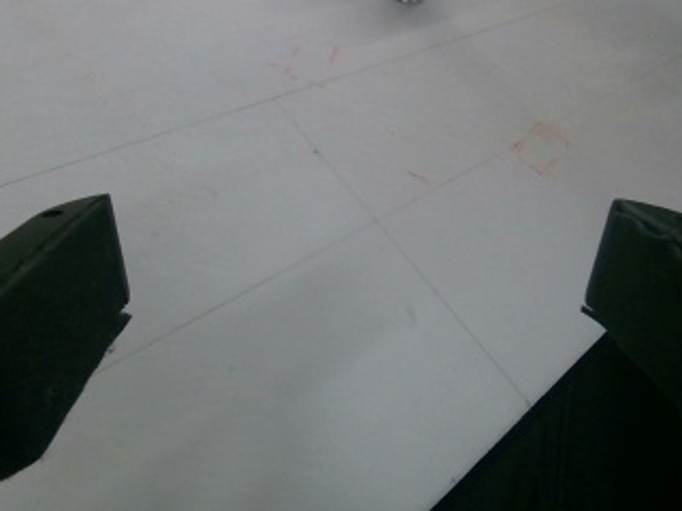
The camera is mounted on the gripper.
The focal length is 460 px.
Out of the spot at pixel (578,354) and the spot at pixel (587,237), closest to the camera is the spot at pixel (578,354).
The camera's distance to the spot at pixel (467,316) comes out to 8.5 in.
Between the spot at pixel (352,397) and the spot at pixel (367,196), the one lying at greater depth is the spot at pixel (367,196).
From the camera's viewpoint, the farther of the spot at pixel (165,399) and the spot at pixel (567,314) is the spot at pixel (567,314).
